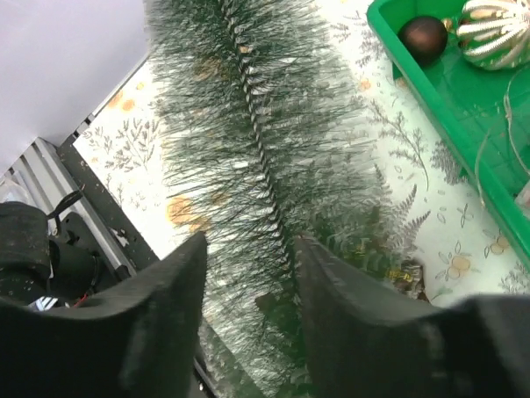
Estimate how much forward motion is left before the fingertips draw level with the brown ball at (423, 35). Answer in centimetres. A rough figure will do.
24 centimeters

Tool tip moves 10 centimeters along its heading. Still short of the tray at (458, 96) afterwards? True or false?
True

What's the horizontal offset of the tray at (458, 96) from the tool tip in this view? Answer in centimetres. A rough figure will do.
20 centimeters to the right

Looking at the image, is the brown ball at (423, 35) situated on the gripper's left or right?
Right

